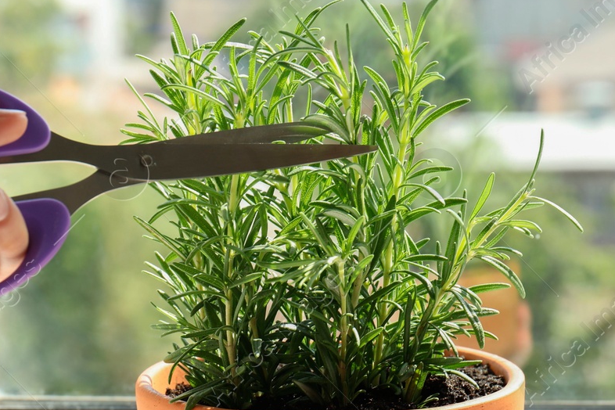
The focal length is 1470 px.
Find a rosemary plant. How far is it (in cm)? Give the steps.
Location: (316, 228)
Opposite edges: (282, 33), (354, 408)
Apparent size = sqrt((354 - 282)**2 + (408 - 33)**2) = 382 px
Real size ~ 14.4 cm
Depth = focal length * real size / apparent size = 1470 * 14.4 / 382 = 55.4 cm
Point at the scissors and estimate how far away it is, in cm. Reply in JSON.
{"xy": [79, 193], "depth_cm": 53.7}
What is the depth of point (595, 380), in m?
0.74
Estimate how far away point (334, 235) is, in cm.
54.8
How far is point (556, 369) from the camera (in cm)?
74.5
